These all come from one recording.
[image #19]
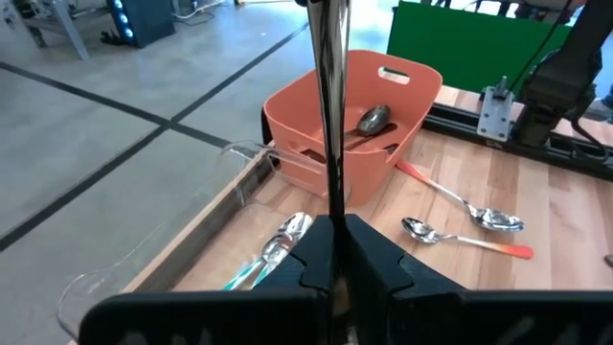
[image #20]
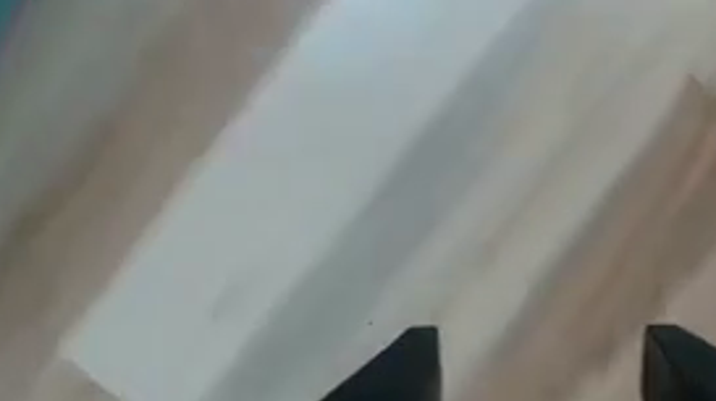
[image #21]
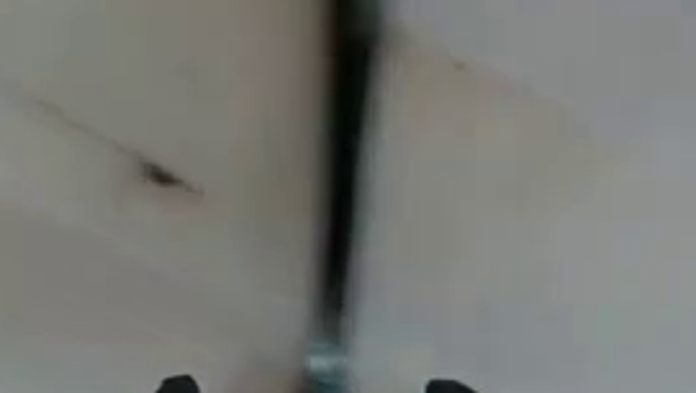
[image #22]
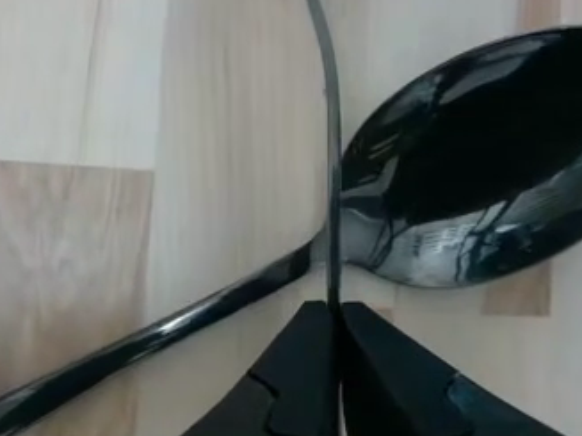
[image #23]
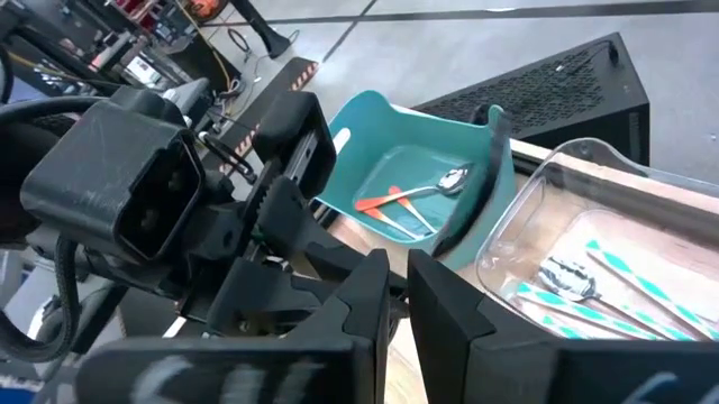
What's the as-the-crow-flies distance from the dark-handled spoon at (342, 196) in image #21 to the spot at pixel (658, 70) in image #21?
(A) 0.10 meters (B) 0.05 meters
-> B
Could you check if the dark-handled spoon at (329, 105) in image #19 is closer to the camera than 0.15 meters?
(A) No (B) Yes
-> B
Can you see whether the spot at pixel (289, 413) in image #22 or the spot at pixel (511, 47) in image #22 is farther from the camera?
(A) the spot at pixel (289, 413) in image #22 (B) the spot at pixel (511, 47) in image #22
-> B
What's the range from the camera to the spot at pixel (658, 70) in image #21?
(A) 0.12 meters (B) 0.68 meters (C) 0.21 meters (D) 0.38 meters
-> A
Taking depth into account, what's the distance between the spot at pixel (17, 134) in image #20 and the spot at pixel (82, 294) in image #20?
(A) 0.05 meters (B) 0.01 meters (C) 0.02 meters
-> A
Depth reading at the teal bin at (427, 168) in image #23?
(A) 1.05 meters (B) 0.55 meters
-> B
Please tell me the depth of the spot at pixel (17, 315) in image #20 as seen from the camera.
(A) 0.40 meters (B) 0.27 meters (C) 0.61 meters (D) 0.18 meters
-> B
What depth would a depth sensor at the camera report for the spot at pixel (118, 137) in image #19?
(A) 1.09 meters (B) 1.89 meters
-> B
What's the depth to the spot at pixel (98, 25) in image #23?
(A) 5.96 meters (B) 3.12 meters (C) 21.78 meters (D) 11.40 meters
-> B
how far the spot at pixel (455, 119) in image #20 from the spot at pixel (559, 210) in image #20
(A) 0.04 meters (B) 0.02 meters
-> A
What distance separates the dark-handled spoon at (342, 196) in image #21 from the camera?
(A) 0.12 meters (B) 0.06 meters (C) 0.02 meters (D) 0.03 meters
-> A
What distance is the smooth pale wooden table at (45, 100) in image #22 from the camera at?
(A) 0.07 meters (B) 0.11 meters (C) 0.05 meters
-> B
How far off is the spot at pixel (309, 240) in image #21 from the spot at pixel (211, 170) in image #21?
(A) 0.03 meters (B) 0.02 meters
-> B
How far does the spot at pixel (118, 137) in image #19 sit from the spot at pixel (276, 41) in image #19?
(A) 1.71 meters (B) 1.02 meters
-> A
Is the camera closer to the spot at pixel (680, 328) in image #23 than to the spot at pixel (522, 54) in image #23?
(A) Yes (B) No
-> A
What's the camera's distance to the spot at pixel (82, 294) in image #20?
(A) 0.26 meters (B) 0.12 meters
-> A
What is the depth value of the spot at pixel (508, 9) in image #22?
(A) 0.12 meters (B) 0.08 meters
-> A
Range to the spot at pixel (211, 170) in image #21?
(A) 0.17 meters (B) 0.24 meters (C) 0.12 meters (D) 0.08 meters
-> C
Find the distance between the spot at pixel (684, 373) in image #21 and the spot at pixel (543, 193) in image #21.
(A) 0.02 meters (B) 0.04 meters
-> B
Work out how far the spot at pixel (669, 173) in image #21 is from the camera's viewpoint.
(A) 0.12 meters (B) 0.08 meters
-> A
